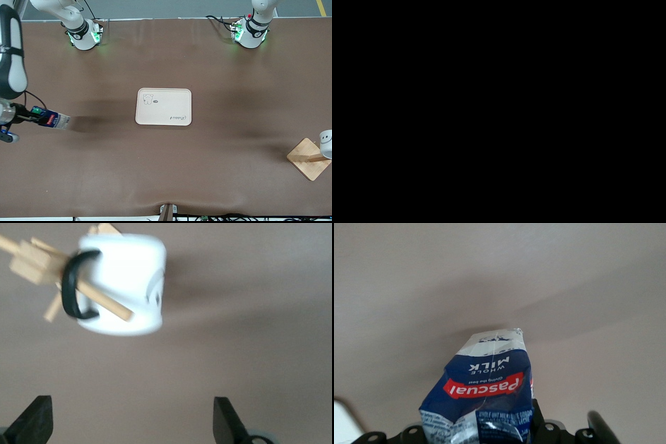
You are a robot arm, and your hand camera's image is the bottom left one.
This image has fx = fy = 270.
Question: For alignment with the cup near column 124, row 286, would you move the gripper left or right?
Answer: left

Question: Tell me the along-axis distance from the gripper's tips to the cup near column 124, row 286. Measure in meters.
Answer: 0.090 m

